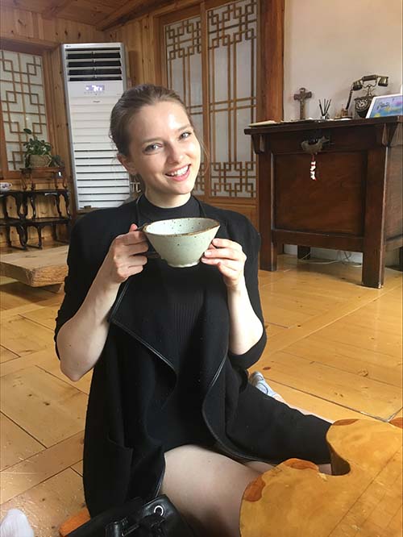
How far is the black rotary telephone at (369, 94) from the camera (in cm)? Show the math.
Edge pixels: (375, 74), (345, 115)
Real size across the line of sight ≈ 33.3 cm
Apparent size = √((375 − 345)² + (115 − 74)²) = 51 px
Focal length ≈ 470 px
Distance from the camera = focal length × real size / apparent size = 470 × 33.3 / 51 = 306.9 cm
